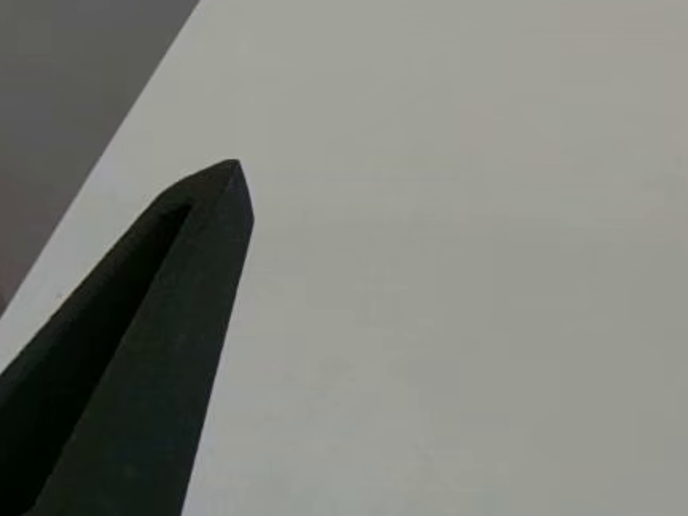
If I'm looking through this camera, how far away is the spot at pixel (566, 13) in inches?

The image puts the spot at pixel (566, 13) at a depth of 20.2 in.

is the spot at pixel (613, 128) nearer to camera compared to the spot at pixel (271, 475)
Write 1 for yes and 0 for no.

0

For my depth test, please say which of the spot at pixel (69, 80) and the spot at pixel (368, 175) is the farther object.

Of the two, the spot at pixel (69, 80) and the spot at pixel (368, 175), the farther is the spot at pixel (69, 80).

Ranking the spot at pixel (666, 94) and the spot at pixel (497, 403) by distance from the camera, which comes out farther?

Measured from the camera, the farther of the spot at pixel (666, 94) and the spot at pixel (497, 403) is the spot at pixel (666, 94).

